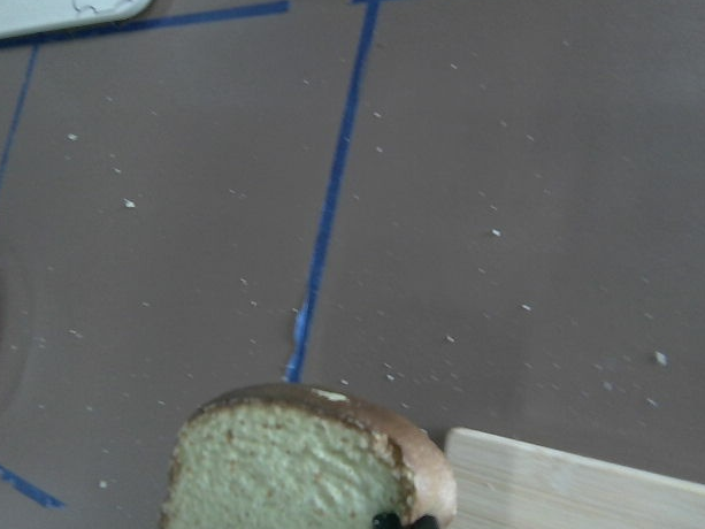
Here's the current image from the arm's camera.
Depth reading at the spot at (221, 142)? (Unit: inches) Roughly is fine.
16 inches.
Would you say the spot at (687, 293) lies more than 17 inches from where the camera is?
No.
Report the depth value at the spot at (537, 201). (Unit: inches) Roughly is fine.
11 inches.
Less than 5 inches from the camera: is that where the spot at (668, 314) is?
No.
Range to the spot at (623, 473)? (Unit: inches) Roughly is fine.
9 inches.
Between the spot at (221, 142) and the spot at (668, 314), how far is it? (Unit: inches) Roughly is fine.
12 inches.
